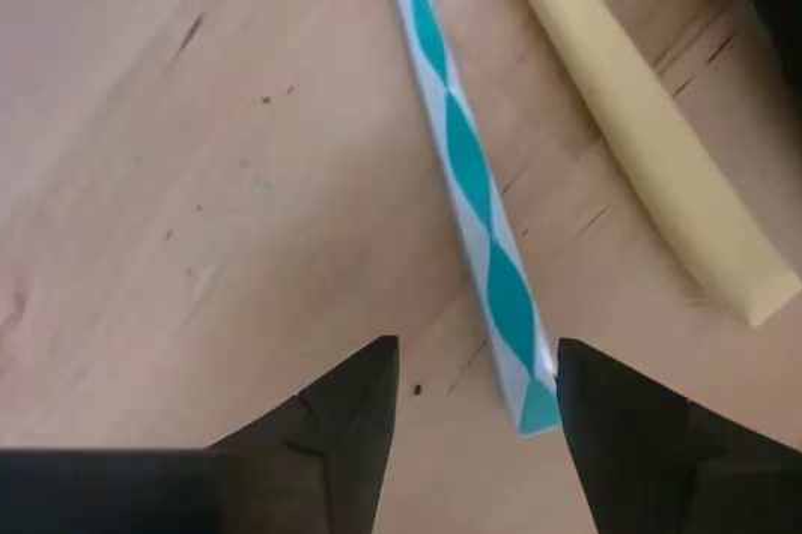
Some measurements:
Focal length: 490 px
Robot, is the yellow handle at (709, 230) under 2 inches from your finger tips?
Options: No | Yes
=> No
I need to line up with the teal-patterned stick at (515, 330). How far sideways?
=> Right 0.3 inches.
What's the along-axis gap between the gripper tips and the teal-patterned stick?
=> 0.4 inches.
